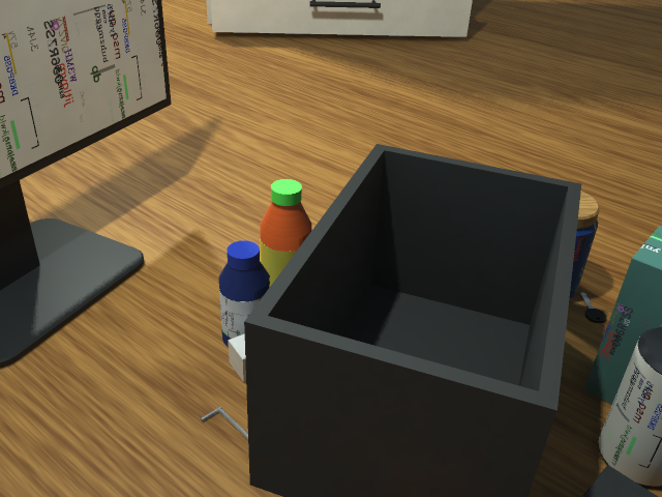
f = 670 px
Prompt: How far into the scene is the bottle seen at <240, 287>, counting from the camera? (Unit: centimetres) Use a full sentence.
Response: The range from the camera to the bottle seen at <240, 287> is 61.6 cm.

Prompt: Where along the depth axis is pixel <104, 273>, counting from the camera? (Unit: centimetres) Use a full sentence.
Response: From the viewpoint of this photo, pixel <104, 273> is 73.7 cm away.

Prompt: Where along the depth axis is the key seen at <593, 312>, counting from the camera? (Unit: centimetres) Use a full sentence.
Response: Relative to the camera, the key seen at <593, 312> sits at a depth of 73.2 cm.

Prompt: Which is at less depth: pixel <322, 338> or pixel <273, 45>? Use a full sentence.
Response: Comparing pixel <322, 338> and pixel <273, 45>, the smaller distance from the camera belongs to pixel <322, 338>.

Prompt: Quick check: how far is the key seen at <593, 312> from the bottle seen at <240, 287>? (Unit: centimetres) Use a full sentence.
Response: The straight-line distance between the key seen at <593, 312> and the bottle seen at <240, 287> is 39.0 cm.

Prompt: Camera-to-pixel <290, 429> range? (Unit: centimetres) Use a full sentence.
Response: The range from the camera to pixel <290, 429> is 47.8 cm.

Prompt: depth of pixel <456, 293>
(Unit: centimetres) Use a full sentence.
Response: The camera sees pixel <456, 293> at a depth of 72.0 cm.

